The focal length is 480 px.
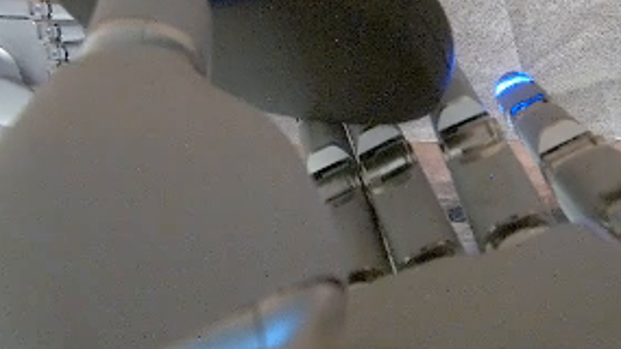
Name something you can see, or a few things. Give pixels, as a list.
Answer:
- case (308,11)

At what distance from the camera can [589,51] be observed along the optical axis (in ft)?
1.525

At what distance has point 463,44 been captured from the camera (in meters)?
0.546

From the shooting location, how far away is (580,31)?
467 mm

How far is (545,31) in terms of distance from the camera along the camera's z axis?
487 millimetres
